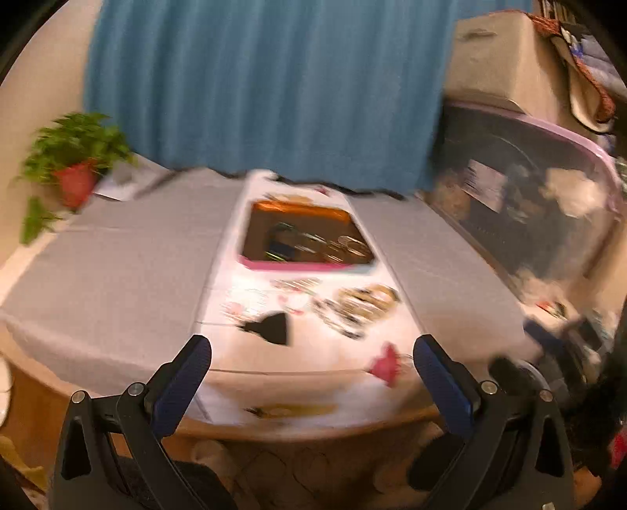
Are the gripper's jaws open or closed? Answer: The gripper's jaws are open, with a wide gap between them.
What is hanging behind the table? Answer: A blue curtain hangs behind the table.
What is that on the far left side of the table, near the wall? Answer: It is a leafy green plant in a reddish pot.
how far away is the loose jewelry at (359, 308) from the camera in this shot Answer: 35.7 centimeters
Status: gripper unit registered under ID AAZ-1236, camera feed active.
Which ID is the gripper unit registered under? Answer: The gripper unit is registered under ID AAZ-1236.
